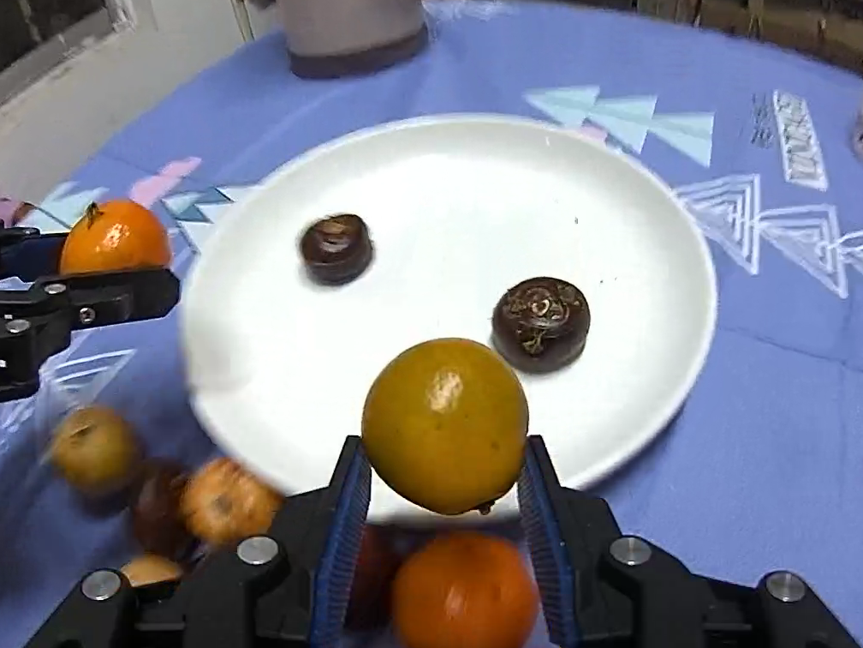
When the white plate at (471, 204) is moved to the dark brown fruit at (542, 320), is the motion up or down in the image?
Down

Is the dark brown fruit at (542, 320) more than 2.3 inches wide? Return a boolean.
False

